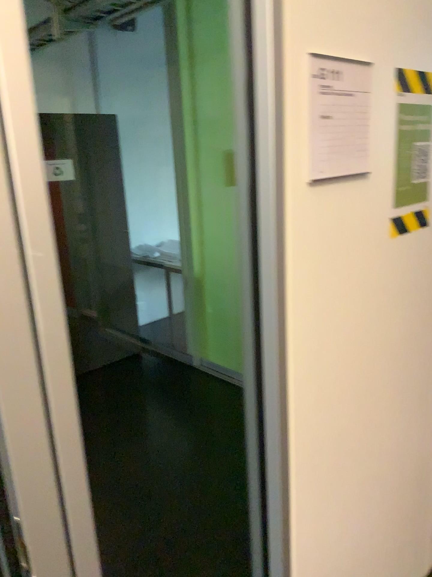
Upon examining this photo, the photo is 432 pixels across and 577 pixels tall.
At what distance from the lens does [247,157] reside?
2.82 ft

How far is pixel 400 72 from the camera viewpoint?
1053 millimetres

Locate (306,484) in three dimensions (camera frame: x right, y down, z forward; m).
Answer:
(0.20, 0.44, 1.04)

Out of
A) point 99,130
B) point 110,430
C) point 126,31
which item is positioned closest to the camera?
point 110,430

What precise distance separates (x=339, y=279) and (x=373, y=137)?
307 mm

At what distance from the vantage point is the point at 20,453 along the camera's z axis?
57 centimetres

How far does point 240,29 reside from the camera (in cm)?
83

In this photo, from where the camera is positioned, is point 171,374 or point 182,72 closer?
point 182,72

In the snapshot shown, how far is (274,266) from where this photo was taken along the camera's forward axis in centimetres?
85

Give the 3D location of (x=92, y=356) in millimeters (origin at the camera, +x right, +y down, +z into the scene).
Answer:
(-952, 572, 3721)

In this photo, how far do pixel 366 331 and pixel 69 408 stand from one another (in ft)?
2.47

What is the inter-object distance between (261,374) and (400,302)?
1.62ft

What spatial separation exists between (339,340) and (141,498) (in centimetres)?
165

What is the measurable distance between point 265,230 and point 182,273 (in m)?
2.73

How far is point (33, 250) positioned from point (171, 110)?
3.03 metres

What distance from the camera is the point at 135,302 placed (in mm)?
4504

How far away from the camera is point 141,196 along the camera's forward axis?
4.48 meters

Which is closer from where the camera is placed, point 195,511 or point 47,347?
point 47,347

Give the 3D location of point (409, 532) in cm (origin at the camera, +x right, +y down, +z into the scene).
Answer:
(61, 79, 152)

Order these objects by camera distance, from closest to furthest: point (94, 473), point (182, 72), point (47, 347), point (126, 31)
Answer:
1. point (47, 347)
2. point (94, 473)
3. point (182, 72)
4. point (126, 31)

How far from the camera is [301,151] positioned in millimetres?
848

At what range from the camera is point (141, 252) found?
4.46 metres
